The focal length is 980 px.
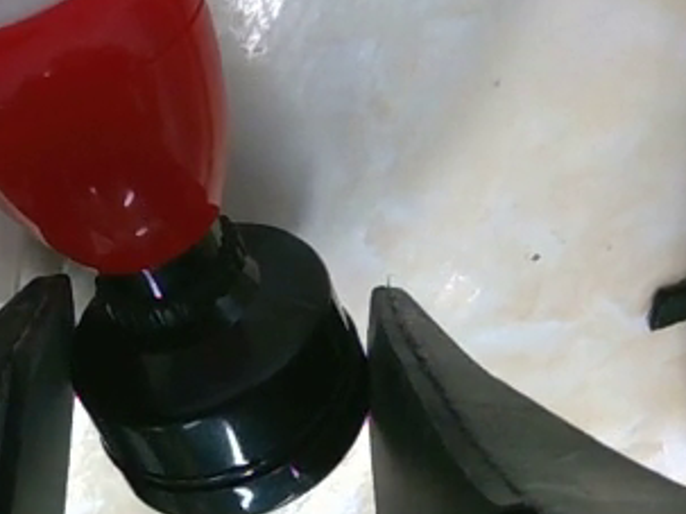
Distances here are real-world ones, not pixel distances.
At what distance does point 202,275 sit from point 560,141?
3.00 inches

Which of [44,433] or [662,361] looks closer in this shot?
[44,433]

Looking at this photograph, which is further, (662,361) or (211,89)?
(662,361)

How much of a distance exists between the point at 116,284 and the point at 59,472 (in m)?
0.027

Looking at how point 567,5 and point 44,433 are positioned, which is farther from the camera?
point 567,5

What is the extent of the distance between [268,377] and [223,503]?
0.020m

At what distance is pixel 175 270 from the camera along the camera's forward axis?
12.2cm

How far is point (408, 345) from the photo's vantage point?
0.388 feet

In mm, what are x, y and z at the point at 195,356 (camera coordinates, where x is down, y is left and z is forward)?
(13, 19, 126)

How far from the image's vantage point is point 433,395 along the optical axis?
4.05 inches

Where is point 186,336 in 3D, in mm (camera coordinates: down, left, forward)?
(10, 21, 126)

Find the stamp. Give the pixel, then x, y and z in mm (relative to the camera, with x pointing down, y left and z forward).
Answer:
(82,130), at (-14, 29, 104)

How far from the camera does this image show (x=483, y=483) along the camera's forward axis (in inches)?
3.23

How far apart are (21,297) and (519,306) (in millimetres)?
100

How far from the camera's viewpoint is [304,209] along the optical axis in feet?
0.527

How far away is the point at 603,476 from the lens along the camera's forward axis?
0.083 meters

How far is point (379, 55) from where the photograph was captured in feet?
0.490

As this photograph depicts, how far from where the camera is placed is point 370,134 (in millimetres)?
157
